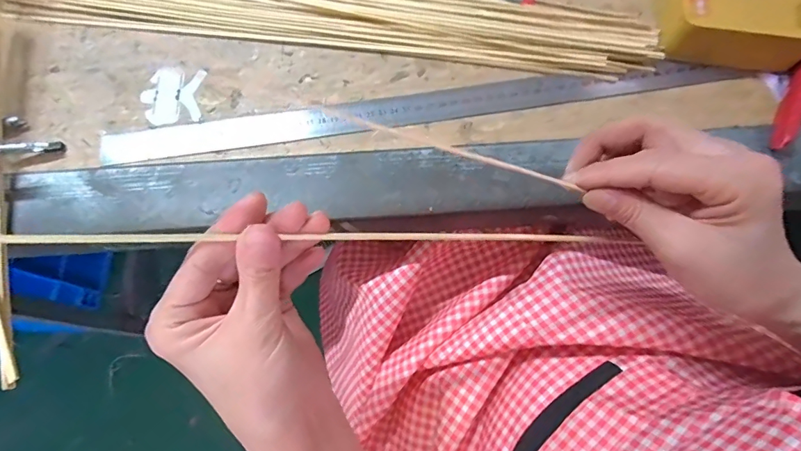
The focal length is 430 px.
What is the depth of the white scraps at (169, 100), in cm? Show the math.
Endpoints: (148, 122), (206, 71)
Physical size ≈ 6.5 cm
Size in the image = √((206 − 148)² + (122 − 71)²) = 77 px
Distance = focal length × physical size / size in the image = 430 × 6.5 / 77 = 36.3 cm
